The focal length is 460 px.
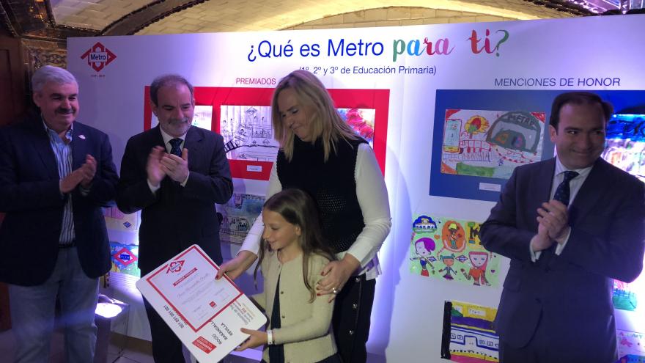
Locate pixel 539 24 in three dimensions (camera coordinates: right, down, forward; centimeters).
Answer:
(116, -84, 246)

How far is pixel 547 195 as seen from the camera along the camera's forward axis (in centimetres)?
188

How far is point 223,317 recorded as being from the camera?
188 centimetres

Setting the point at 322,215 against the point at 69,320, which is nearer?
the point at 322,215

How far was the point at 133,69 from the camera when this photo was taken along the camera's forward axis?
355cm

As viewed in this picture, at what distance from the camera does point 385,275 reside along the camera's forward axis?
294cm

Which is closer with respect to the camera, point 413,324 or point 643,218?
point 643,218

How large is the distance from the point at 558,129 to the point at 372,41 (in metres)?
1.30

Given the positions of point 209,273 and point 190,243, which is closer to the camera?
point 209,273

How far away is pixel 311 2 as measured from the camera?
17.2 ft

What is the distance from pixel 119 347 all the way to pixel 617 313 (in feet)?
11.6

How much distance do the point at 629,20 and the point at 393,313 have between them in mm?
2072

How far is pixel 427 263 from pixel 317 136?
1.29m

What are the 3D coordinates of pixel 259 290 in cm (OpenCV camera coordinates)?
(-45, 79, 333)

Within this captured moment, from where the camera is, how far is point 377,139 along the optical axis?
2.88 metres

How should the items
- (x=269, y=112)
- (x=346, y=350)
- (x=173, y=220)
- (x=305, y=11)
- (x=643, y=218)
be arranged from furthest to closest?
(x=305, y=11), (x=269, y=112), (x=173, y=220), (x=346, y=350), (x=643, y=218)

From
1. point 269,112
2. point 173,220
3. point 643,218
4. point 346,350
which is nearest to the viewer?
point 643,218

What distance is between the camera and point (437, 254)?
9.21ft

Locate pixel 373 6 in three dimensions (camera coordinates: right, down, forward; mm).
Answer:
(626, -2152, 5645)

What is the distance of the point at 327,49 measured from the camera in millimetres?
2936

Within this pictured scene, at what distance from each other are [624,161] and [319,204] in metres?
1.58

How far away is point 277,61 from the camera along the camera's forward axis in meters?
3.09

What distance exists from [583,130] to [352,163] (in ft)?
3.09
